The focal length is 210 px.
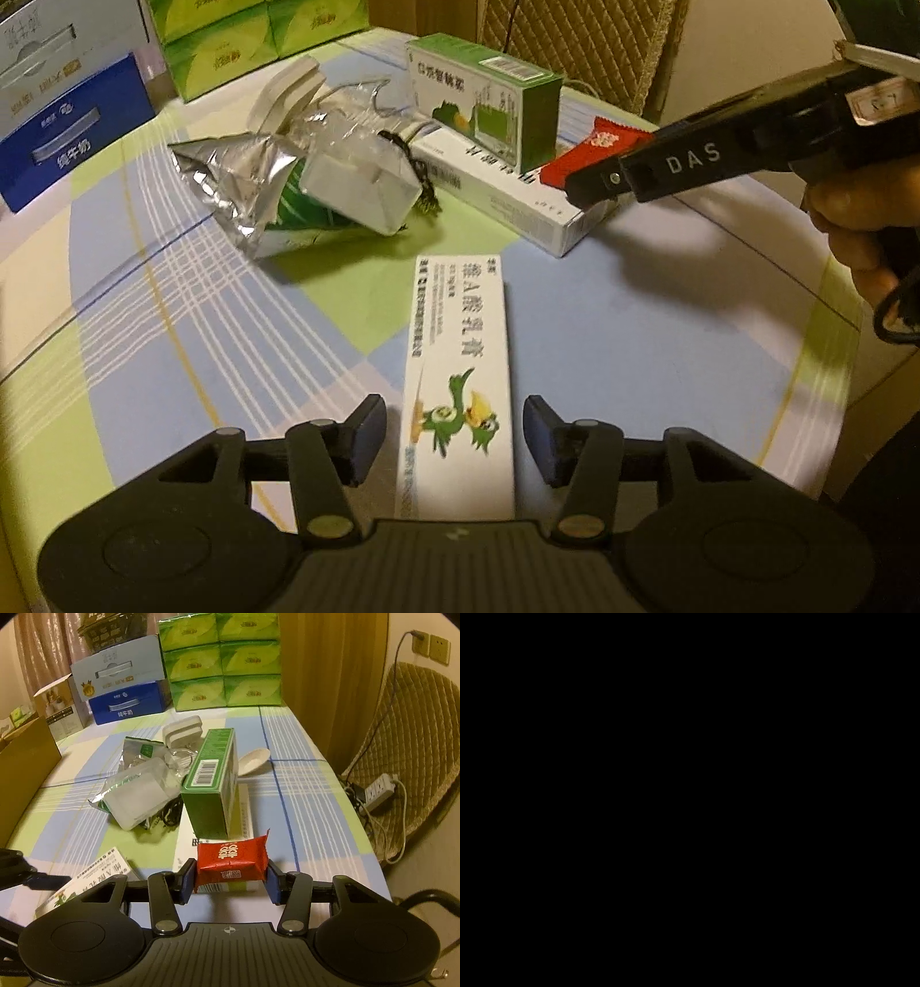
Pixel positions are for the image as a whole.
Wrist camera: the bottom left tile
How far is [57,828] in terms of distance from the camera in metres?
0.25

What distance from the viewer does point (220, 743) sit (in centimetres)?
20.7

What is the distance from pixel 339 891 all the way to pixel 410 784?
2.104 feet

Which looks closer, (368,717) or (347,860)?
(347,860)

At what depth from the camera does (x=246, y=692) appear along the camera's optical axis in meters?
0.44

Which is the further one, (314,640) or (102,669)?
(314,640)

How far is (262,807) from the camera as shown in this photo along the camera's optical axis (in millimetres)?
253

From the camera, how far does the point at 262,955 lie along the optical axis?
4.6cm

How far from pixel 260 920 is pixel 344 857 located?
0.352 ft

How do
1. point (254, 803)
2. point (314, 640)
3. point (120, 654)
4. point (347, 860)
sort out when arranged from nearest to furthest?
point (347, 860) < point (254, 803) < point (120, 654) < point (314, 640)

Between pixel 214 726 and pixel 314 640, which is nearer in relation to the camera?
pixel 214 726

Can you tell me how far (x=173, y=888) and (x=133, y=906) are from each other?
0.12 m

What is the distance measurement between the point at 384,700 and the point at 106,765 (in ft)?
2.74

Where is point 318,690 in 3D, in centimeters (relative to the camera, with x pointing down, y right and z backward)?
(-43.1, 31.8, -62.8)

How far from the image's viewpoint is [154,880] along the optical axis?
88mm

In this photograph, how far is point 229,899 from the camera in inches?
7.06

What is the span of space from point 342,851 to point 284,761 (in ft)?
0.55

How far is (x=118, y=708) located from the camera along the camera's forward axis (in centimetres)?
48.1

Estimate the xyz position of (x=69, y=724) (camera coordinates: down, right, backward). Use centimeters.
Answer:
(-26.7, -48.5, -48.7)

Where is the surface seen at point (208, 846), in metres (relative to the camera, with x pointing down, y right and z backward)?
(0.022, -0.013, -0.141)

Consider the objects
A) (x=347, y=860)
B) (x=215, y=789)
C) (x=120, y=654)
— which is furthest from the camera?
(x=120, y=654)

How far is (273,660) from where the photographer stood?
0.38 m

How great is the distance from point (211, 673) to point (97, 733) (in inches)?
13.05
